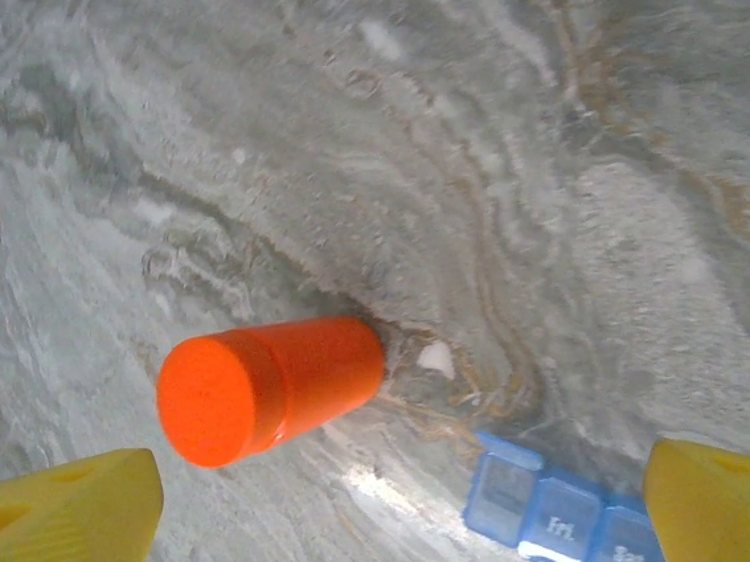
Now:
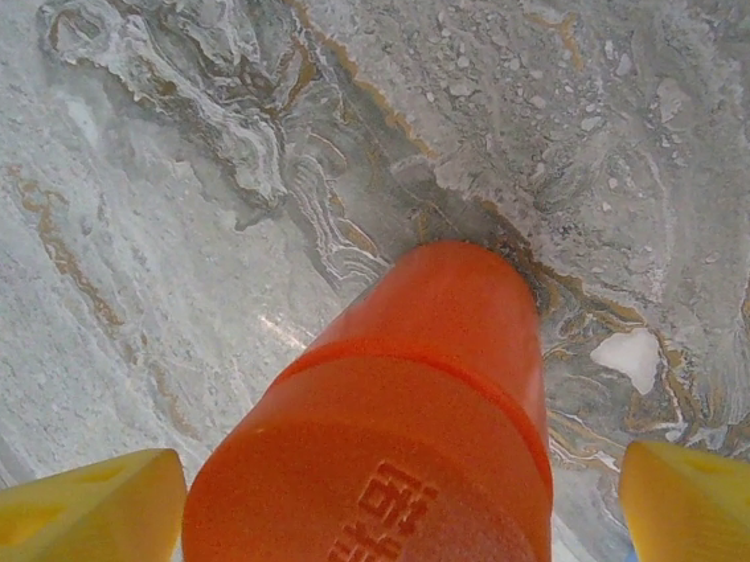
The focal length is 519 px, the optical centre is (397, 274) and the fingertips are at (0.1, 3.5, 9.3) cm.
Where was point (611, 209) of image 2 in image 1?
[402, 279]
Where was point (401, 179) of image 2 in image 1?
[304, 292]
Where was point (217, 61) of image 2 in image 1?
[217, 258]
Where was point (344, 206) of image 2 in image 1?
[282, 314]
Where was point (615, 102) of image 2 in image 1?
[387, 227]
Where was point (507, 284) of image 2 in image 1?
[353, 330]
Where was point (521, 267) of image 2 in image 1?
[369, 323]
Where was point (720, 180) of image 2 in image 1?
[444, 250]
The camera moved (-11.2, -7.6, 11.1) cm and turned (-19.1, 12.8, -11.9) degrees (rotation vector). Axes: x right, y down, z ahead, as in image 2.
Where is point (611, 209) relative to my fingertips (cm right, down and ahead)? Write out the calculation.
In image 1: (402, 279)
Lens distortion: small
Corrected for the turn = (402, 279) rotated by (19.1, -12.8, 11.9) degrees = (299, 87)
Parallax in x = 299 − 611 = -312 px
Pixels from centre = 299 − 397 = -98 px
Depth = (focal length × move right − pixels from centre × move ahead) ÷ parallax = (519 × (-11.2) − (-98) × 11.1) ÷ (-312) = (-5812.8 − (-1087.8)) ÷ (-312) = -4725 ÷ (-312) = 15.1 cm
Right of the camera = (x − centre x) × depth ÷ focal length = (611 − 397) × 15.1 ÷ 519 = 6.2 cm
Down from the camera = (y − centre y) × depth ÷ focal length = (209 − 274) × 15.1 ÷ 519 = -1.9 cm
From the fingertips = (right, down, depth) − fingertips = (6.2, -1.9, 15.1) − (0.1, 3.5, 9.3) = (6.1, -5.4, 5.8) cm
Between the fingers? no
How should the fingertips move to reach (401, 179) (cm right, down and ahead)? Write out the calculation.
In image 1: (304, 292)
Lens distortion: small
Corrected for the turn = (304, 292) rotated by (19.1, -12.8, 11.9) degrees = (186, 74)
Parallax in x = 186 − 401 = -215 px
Pixels from centre = 186 − 397 = -211 px
Depth = (focal length × move right − pixels from centre × move ahead) ÷ parallax = (519 × (-11.2) − (-211) × 11.1) ÷ (-215) = (-5812.8 − (-2342.1)) ÷ (-215) = -3470.7 ÷ (-215) = 16.1 cm
Right of the camera = (x − centre x) × depth ÷ focal length = (401 − 397) × 16.1 ÷ 519 = 0.1 cm
Down from the camera = (y − centre y) × depth ÷ focal length = (179 − 274) × 16.1 ÷ 519 = -2.9 cm
From the fingertips = (right, down, depth) − fingertips = (0.1, -2.9, 16.1) − (0.1, 3.5, 9.3) = (0.0, -6.4, 6.8) cm
Between the fingers? no
